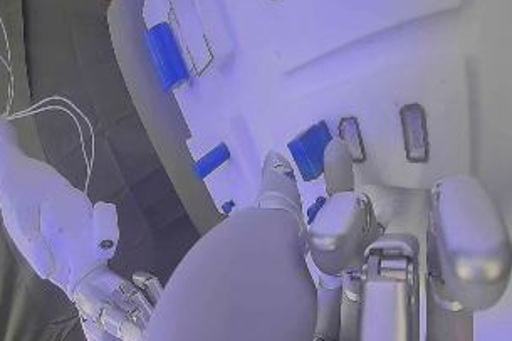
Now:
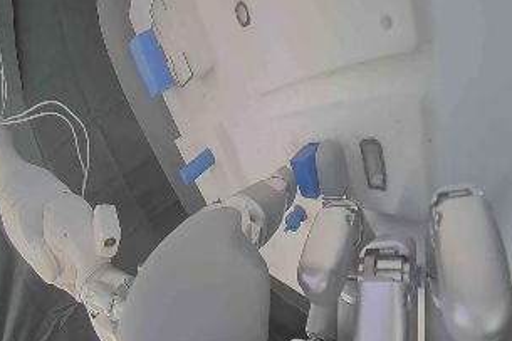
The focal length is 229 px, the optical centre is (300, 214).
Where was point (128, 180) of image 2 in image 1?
[135, 191]
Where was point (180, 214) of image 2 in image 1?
[186, 227]
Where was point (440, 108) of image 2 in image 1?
[483, 68]
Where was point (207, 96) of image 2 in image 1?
[224, 86]
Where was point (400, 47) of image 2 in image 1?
[444, 5]
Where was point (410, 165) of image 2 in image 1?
[454, 130]
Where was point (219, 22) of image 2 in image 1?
[243, 1]
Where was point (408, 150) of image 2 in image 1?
[453, 113]
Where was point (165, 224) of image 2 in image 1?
[171, 237]
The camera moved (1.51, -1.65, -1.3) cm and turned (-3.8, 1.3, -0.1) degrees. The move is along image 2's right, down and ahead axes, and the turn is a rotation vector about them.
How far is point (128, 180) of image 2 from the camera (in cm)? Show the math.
In image 1: (135, 191)
Lens distortion: too large to triangulate
Depth ≈ 83.6 cm
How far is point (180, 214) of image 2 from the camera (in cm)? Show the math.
In image 1: (186, 227)
Lens distortion: too large to triangulate
Depth ≈ 110.7 cm
